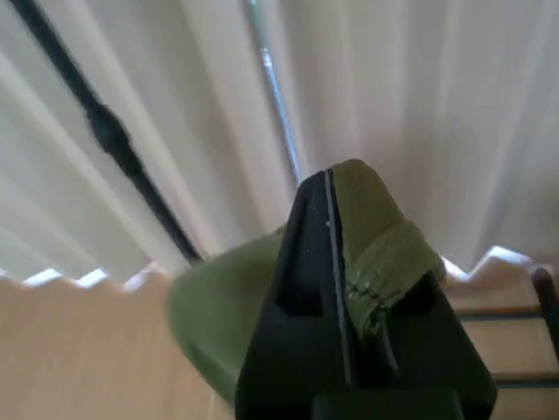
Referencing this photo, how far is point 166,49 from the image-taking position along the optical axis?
65.6cm

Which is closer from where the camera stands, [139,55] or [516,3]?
[516,3]

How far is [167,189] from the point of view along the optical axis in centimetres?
92.9

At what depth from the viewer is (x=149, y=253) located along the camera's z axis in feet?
4.04

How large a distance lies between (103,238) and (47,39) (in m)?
0.85

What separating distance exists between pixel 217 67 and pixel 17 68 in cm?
29.9

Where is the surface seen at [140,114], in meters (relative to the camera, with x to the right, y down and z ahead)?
(-0.226, -0.156, 0.710)

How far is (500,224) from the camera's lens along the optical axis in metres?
0.99

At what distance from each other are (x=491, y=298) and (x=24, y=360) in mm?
1301

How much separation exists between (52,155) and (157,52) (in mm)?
407

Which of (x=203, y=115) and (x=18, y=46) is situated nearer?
(x=18, y=46)

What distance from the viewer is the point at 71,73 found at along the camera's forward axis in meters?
0.41

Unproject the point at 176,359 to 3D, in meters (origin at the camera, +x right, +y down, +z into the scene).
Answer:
(-0.273, 0.397, 1.171)

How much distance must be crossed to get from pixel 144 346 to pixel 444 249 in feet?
2.79

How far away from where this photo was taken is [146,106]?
69.5cm

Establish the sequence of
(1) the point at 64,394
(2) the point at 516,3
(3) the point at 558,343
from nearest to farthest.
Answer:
1. (2) the point at 516,3
2. (3) the point at 558,343
3. (1) the point at 64,394

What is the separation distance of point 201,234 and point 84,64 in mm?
496

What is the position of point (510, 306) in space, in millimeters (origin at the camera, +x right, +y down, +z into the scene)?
(587, 246, 1059)

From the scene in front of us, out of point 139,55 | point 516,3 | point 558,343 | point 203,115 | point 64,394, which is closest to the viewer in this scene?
point 516,3

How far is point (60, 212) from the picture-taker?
104.3 centimetres

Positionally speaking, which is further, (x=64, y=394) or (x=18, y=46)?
(x=64, y=394)

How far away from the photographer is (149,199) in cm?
55.5

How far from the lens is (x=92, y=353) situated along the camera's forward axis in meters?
1.23
